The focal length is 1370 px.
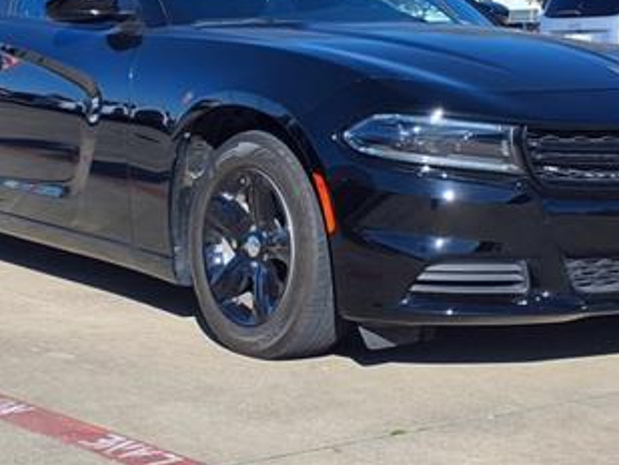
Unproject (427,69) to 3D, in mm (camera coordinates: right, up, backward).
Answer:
(378, 523, -4371)

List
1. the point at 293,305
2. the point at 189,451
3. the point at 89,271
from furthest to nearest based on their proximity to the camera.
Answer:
the point at 89,271
the point at 293,305
the point at 189,451

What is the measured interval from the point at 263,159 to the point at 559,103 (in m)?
0.97

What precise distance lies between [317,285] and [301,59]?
29.2 inches

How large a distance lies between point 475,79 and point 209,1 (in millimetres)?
1368

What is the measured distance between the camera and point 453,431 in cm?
392

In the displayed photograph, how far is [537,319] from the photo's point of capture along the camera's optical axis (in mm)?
4159

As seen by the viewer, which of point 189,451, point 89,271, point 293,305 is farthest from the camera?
point 89,271

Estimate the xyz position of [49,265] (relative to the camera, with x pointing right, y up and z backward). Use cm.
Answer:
(-125, -16, -663)

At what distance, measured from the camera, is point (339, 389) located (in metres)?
4.37

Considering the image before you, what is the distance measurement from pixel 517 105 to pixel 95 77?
1814 millimetres

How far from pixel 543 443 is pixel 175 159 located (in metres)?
1.76

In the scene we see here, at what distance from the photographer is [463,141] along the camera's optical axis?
4.13 m

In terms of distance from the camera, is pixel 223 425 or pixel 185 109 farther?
pixel 185 109

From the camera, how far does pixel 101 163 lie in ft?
17.0

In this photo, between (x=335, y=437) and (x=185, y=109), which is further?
(x=185, y=109)

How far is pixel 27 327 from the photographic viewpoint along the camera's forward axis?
5302 millimetres

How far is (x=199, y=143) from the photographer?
4852 mm

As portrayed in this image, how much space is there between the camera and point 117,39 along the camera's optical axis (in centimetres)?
519

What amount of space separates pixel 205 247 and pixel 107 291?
1299mm

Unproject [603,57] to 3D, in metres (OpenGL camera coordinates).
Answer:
(1.05, 0.62, -4.85)

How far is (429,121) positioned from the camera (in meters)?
4.13

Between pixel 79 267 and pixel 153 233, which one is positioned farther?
pixel 79 267
